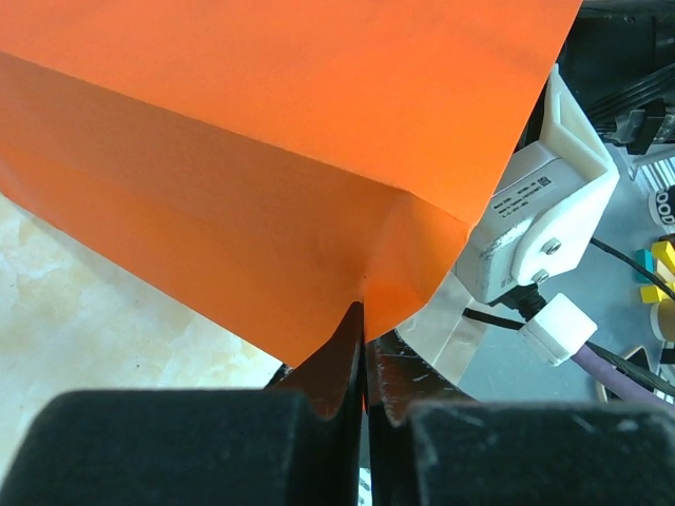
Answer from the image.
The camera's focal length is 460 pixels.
- depth of the orange paper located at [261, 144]
In meters, please. Digits only.
= 0.107
- Tell me the sideways distance I'd have to cover to line up with the orange paper. In meters, please. Digits only. Positive means right.
= -0.025
